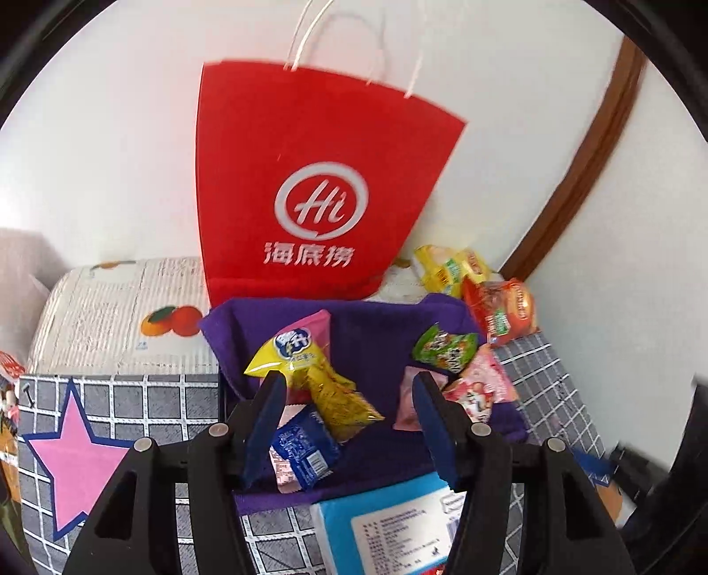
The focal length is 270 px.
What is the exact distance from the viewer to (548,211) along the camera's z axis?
1.638ft

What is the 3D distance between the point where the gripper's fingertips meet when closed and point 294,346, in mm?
110

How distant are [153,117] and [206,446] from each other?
329 mm

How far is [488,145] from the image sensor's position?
0.346 m

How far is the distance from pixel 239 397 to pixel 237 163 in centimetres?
20.1

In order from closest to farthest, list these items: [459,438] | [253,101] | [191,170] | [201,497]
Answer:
[201,497]
[459,438]
[253,101]
[191,170]

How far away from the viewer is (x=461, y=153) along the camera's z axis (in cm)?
35.2

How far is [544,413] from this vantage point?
13.08 inches

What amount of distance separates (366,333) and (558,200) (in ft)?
1.866

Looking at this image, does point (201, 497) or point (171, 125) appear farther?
point (171, 125)

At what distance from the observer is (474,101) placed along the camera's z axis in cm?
27.6

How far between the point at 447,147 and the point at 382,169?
67 mm

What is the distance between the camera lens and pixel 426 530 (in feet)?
0.505

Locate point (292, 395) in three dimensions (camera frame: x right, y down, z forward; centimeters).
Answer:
(-4.9, 7.4, 22.0)

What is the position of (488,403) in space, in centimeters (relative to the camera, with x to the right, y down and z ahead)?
(16.1, 11.1, 27.5)

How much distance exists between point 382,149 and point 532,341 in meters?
0.458

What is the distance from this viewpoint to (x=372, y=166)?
0.210m

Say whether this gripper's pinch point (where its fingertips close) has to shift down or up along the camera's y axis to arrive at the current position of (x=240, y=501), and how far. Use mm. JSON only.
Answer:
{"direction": "down", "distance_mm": 112}

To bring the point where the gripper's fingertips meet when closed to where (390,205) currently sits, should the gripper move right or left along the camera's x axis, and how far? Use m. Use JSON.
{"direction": "right", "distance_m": 0.040}

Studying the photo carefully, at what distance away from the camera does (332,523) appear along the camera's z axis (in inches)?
5.80

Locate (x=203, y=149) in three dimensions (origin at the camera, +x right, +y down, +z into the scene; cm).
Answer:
(-11.0, -11.9, 15.7)

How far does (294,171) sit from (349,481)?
27.4 cm

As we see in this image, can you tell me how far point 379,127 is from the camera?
7.11 inches

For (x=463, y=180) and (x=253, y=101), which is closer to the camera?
(x=253, y=101)

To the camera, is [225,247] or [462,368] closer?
[225,247]

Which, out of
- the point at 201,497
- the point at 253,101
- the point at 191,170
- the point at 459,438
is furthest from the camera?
the point at 191,170

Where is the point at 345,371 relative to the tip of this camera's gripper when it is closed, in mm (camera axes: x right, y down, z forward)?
(-5, 35, 167)
